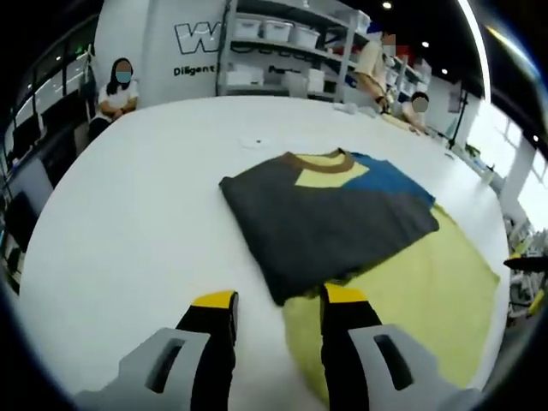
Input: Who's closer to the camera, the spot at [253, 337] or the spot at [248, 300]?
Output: The spot at [253, 337] is closest.
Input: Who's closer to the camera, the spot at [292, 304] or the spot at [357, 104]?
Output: The spot at [292, 304] is closest.
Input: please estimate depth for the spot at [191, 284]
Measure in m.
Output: 0.120 metres, roughly.
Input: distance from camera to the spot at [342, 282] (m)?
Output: Close to 0.136 metres.
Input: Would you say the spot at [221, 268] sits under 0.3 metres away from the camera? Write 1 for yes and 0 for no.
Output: 1
